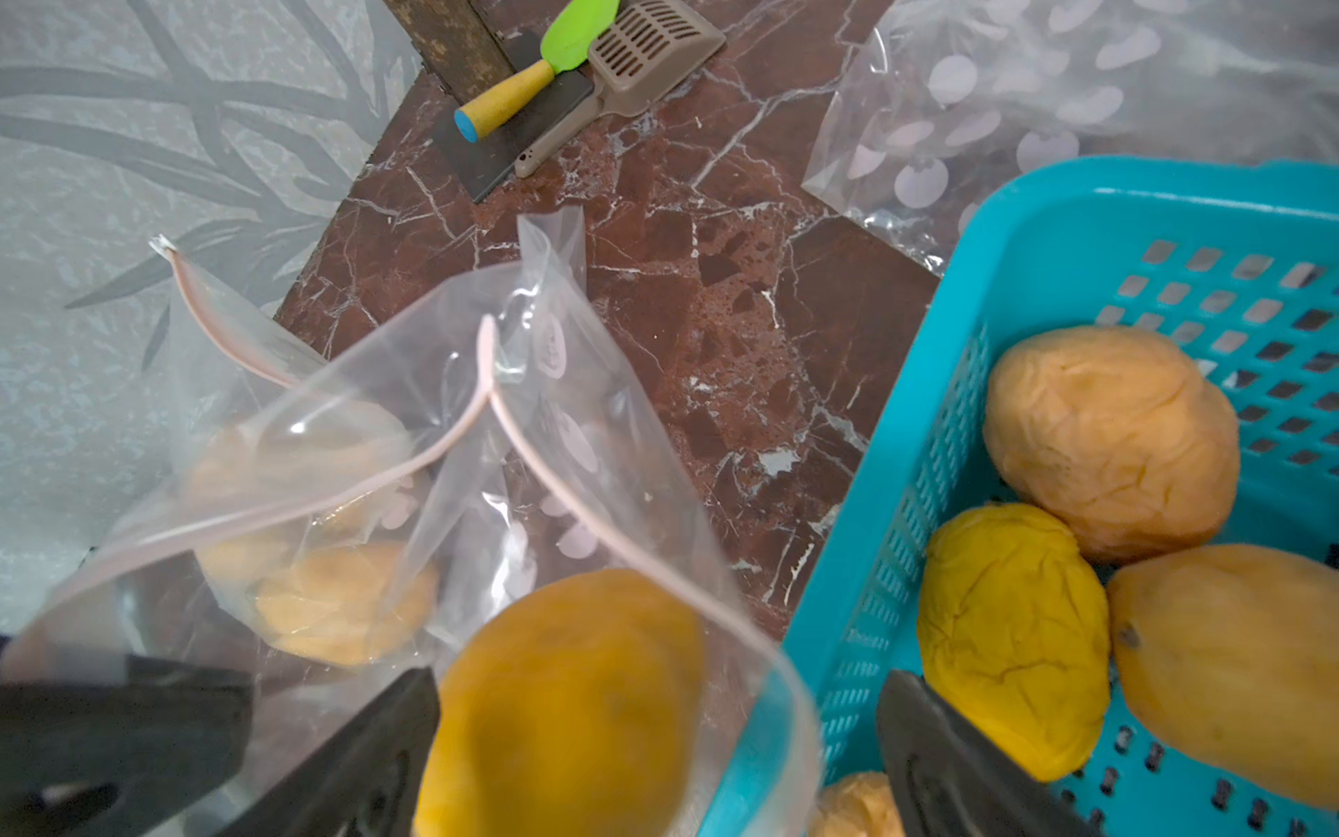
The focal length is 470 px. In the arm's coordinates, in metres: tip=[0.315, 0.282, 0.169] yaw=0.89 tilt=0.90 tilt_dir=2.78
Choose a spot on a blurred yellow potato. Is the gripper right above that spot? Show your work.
Blurred yellow potato: pixel (572, 709)
Going straight down, the gripper lands at: (774, 652)
Gap right in the image ~ -0.018 m
Gap up in the image ~ -0.004 m
Image right, in the arm's axes = (cos(yaw), sin(yaw)) = (cos(0.89), sin(0.89)) = (0.629, 0.777)
Image up, in the arm's axes = (-sin(yaw), cos(yaw)) = (-0.777, 0.629)
Move = gap right * image right + gap up * image up = -0.018 * (0.629, 0.777) + (-0.004) * (-0.777, 0.629) = (-0.008, -0.017) m
New position = tip + move = (0.315, 0.282) + (-0.008, -0.017) = (0.307, 0.265) m
Distance to move = sqrt((-0.008)**2 + (-0.017)**2) = 0.019 m
Lined up (within 0.02 m)? 0.019 < 0.02, so yes
